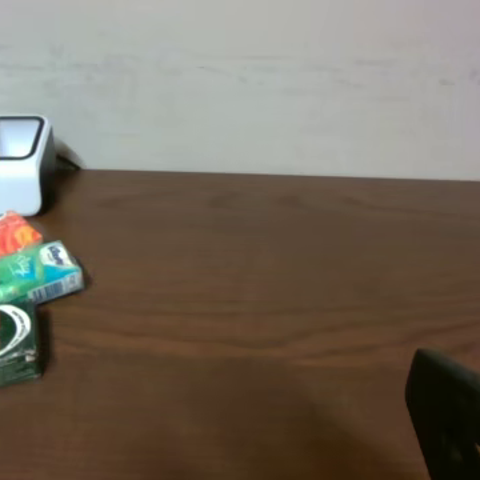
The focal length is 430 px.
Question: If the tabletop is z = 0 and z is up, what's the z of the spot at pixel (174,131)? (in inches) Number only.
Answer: 2.3

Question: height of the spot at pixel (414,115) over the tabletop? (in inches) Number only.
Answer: 3.3

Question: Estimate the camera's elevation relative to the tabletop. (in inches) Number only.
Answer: 9.5

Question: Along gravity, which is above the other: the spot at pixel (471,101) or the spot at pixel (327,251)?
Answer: spot at pixel (471,101)

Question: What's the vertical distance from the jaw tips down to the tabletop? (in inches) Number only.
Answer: 6.3

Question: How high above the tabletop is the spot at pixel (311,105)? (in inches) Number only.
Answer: 3.8

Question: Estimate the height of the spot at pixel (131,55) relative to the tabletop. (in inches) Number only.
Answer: 6.1

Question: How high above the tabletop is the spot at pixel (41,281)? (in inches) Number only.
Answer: 1.0

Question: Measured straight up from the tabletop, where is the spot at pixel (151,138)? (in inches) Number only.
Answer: 1.9

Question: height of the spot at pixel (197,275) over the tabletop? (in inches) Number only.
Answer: 0.0

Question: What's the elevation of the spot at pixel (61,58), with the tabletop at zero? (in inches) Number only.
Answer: 5.9

